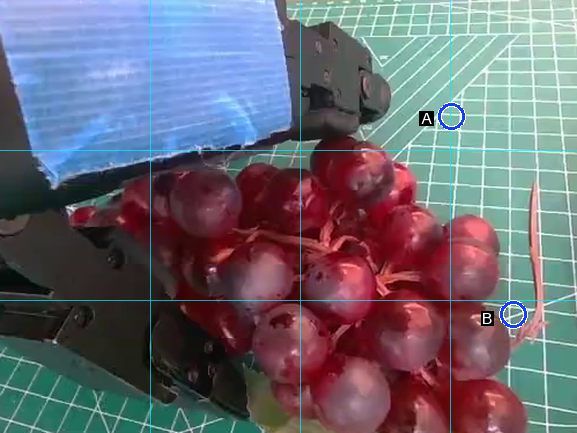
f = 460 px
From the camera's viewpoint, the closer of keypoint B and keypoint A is keypoint B.
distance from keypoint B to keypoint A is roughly 10 cm
